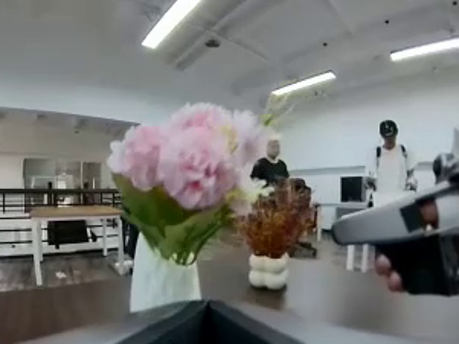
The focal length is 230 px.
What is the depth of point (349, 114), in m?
4.033
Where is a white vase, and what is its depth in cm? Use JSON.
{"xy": [159, 283], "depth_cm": 18.8}
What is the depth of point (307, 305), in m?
0.430
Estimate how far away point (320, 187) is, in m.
4.531
